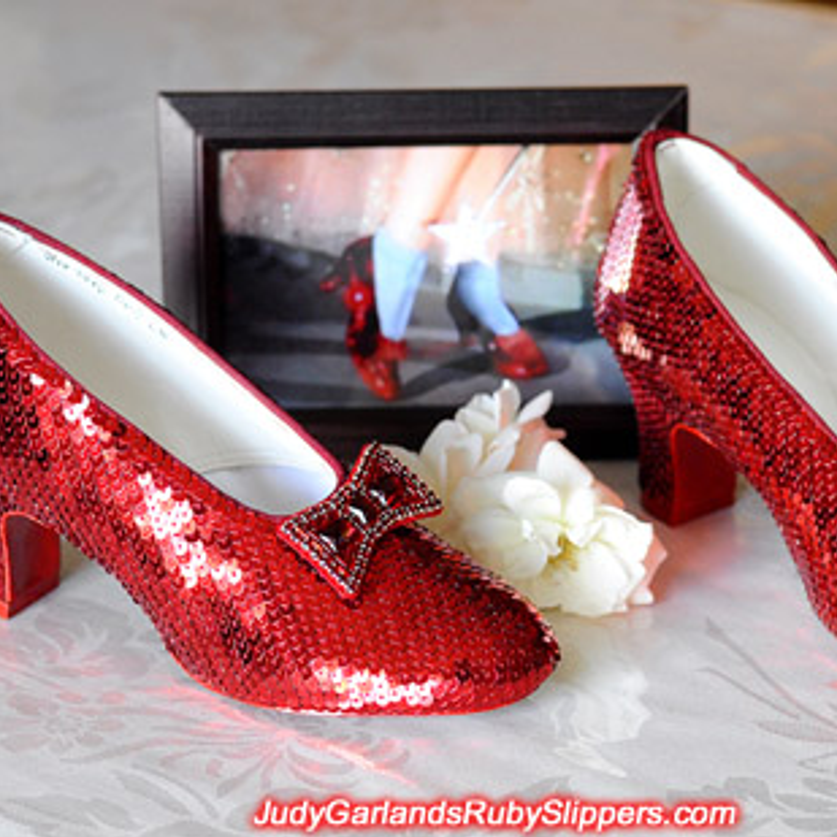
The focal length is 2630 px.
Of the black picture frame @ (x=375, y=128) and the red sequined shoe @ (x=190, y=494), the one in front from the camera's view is the red sequined shoe.
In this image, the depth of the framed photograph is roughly 955 mm.
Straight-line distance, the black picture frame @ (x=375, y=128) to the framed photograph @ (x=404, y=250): 46 mm.
